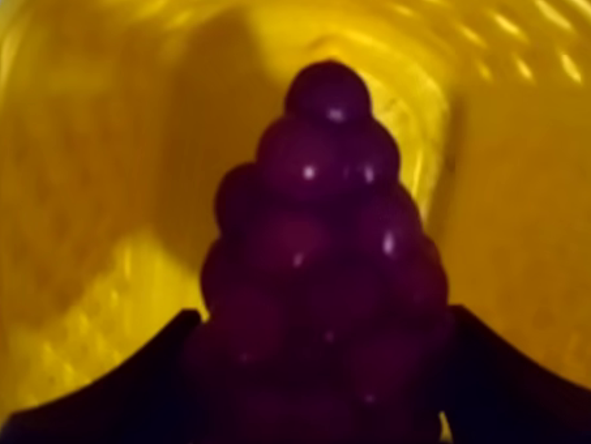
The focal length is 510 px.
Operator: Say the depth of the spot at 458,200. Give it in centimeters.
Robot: 21.6 cm.
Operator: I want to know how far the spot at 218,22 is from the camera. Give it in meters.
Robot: 0.191 m.
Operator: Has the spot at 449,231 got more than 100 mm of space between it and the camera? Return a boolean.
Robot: True
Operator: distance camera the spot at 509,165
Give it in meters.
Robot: 0.186 m.
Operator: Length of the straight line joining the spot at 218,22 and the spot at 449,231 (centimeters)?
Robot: 13.4 cm.
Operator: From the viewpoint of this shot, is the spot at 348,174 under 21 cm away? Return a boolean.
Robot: True
